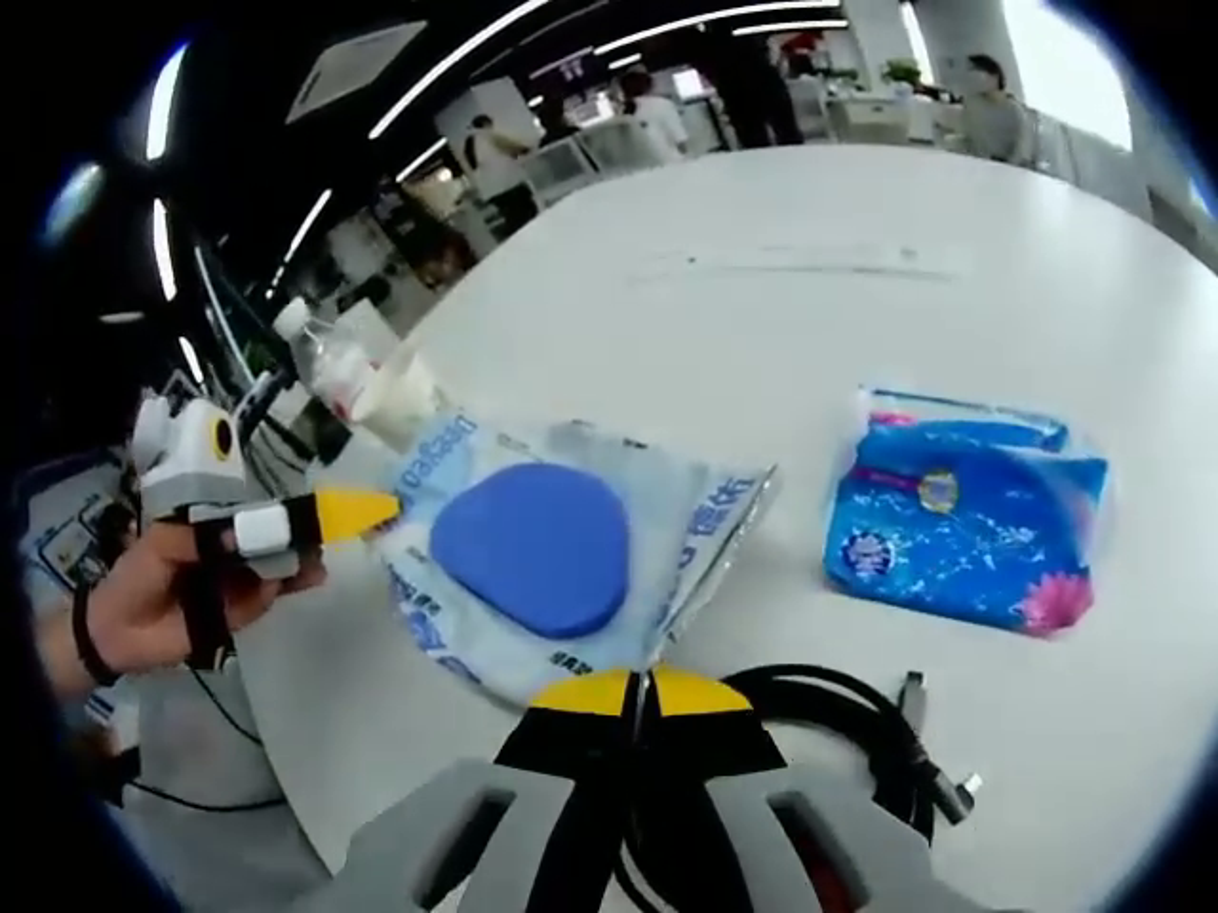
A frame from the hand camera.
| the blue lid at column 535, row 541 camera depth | 15.6 cm |
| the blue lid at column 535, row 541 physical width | 6.6 cm |
